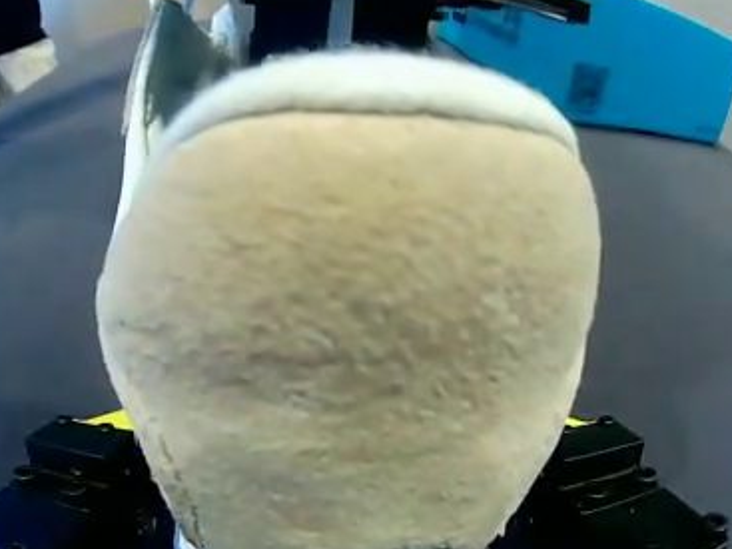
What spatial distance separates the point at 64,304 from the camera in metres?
0.157

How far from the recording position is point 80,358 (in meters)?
0.139

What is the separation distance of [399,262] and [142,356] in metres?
0.035

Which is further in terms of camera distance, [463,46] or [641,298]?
[463,46]

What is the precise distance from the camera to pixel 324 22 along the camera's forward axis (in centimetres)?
9.6

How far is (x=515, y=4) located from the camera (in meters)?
0.096

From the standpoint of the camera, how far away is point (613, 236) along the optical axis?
221 millimetres

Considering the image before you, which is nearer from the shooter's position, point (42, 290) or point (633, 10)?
point (42, 290)

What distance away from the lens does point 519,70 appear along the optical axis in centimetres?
37.5

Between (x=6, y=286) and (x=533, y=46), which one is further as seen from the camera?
(x=533, y=46)

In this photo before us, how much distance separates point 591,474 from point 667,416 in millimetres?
109

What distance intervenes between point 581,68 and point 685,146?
178mm

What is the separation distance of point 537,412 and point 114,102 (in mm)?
442

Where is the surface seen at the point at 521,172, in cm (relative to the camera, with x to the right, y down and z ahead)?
(1.8, -1.2, 4.6)

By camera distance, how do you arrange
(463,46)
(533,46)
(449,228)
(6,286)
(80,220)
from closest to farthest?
(449,228) → (6,286) → (80,220) → (533,46) → (463,46)

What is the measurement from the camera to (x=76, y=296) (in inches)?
6.38

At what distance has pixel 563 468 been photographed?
6.6cm

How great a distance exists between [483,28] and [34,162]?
1.628 feet

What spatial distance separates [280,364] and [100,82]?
526 millimetres

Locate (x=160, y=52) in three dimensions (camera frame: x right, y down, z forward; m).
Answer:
(-0.052, -0.056, 0.087)

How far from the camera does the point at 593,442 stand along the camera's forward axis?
0.070 metres

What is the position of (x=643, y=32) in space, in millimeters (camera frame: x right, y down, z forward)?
(270, -221, 285)

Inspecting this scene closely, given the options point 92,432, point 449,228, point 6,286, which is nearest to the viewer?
point 449,228
